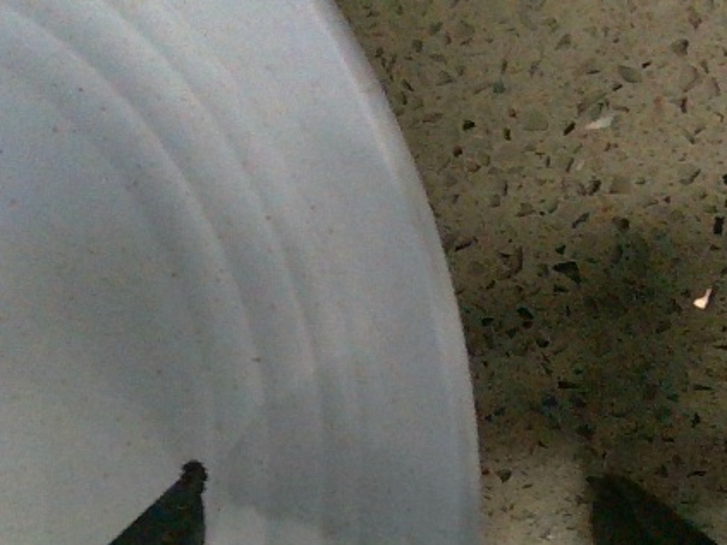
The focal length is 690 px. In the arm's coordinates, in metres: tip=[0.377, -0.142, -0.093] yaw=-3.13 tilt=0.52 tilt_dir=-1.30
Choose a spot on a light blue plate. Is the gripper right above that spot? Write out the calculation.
Light blue plate: at (47, 265)
Where the gripper would land: (391, 495)
Gap right in the image: about -0.057 m
Gap up in the image: about 0.034 m
Image right, in the arm's axes = (cos(yaw), sin(yaw)) = (cos(-3.13), sin(-3.13)) = (-1.000, -0.012)
Image up, in the arm's axes = (-sin(yaw), cos(yaw)) = (0.012, -1.000)
Move = gap right * image right + gap up * image up = -0.057 * (-1.000, -0.012) + 0.034 * (0.012, -1.000) = (0.057, -0.033) m
Goal = tip + move = (0.377, -0.142) + (0.057, -0.033) = (0.434, -0.175) m
Distance to move = sqrt(0.057^2 + (-0.033)^2) = 0.066 m
Lined up (within 0.02 m)? 0.066 >= 0.02, so no
